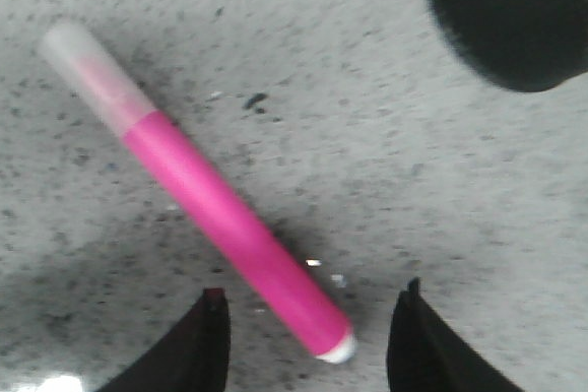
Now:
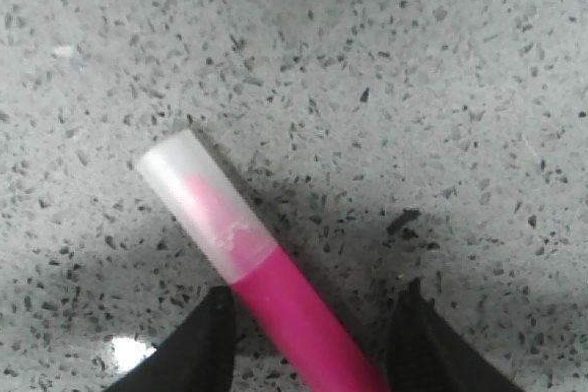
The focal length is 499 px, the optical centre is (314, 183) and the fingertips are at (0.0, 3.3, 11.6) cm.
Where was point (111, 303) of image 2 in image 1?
[18, 162]
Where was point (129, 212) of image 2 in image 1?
[32, 89]
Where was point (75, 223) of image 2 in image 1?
out of view
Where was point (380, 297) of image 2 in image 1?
[241, 157]
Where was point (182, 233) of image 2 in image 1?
[78, 104]
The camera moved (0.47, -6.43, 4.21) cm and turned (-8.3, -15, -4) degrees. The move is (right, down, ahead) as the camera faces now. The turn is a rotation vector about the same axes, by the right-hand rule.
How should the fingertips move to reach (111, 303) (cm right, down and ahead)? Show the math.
Match in image 1: (18, 162)
Lens distortion: small
Corrected for the turn = (18, 162) rotated by (8.3, 15, 4) degrees = (175, 80)
Shift in y = 80 - 303 = -223 px
Pixels from centre = 80 - 183 = -103 px
Depth = (focal length · move down - pixels from centre · move ahead) / shift = (499 · (-6.43) - (-103) · 4.21) / (-223) = (-3208.57 - (-433.63)) / (-223) = -2774.94 / (-223) = 12.4 cm
Right of the camera = (x - centre x) · depth / focal length = (111 - 314) · 12.4 / 499 = -5.0 cm
Down from the camera = (y - centre y) · depth / focal length = (303 - 183) · 12.4 / 499 = 3.0 cm
From the fingertips = (right, down, depth) - fingertips = (-5.0, 3.0, 12.4) - (0.0, 3.3, 11.6) = (-5.0, -0.3, 0.8) cm
Would the fingertips close on that exact spot? maybe
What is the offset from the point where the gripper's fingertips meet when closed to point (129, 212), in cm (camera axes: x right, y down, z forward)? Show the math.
Match in image 1: (32, 89)
Lens distortion: small
Corrected for the turn = (32, 89) rotated by (8.3, 15, 4) degrees = (187, 11)
Shift in y = 11 - 212 = -201 px
Pixels from centre = 11 - 183 = -172 px
Depth = (focal length · move down - pixels from centre · move ahead) / shift = (499 · (-6.43) - (-172) · 4.21) / (-201) = (-3208.57 - (-724.12)) / (-201) = -2484.45 / (-201) = 12.4 cm
Right of the camera = (x - centre x) · depth / focal length = (129 - 314) · 12.4 / 499 = -4.6 cm
Down from the camera = (y - centre y) · depth / focal length = (212 - 183) · 12.4 / 499 = 0.7 cm
From the fingertips = (right, down, depth) - fingertips = (-4.6, 0.7, 12.4) - (0.0, 3.3, 11.6) = (-4.6, -2.6, 0.8) cm
Would the fingertips close on that exact spot? no
